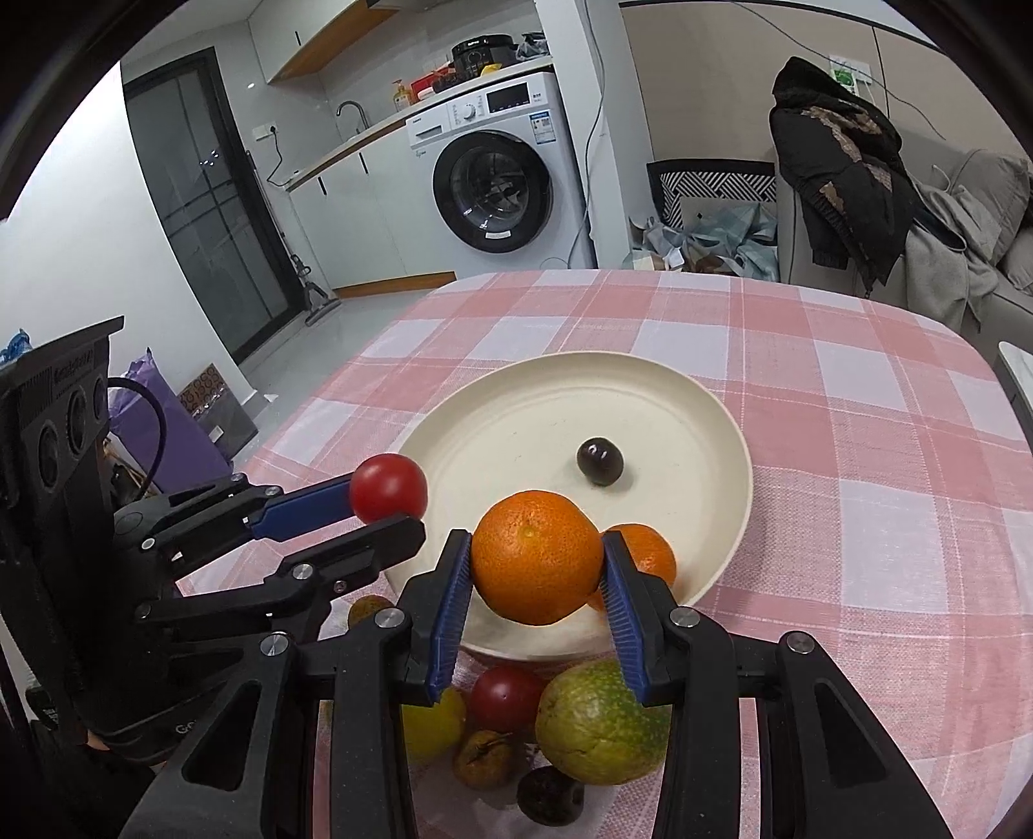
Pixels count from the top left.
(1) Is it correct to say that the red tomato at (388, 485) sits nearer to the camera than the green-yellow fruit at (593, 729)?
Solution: no
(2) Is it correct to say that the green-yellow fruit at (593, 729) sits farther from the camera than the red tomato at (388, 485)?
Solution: no
